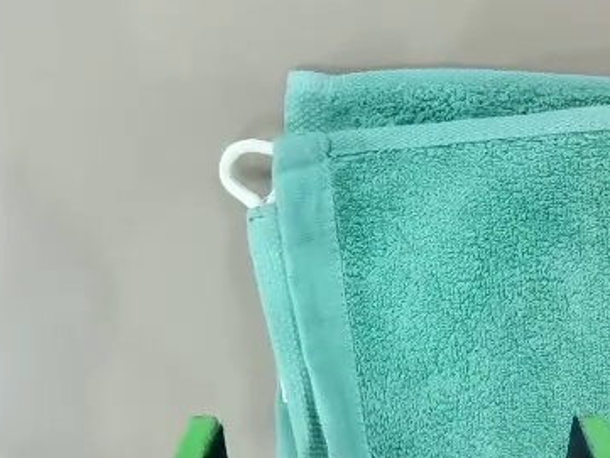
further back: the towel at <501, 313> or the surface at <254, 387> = The surface at <254, 387>.
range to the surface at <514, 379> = 8 in.
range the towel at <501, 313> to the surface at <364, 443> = 3 in.
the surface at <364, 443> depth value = 8 in.
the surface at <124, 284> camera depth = 10 in.
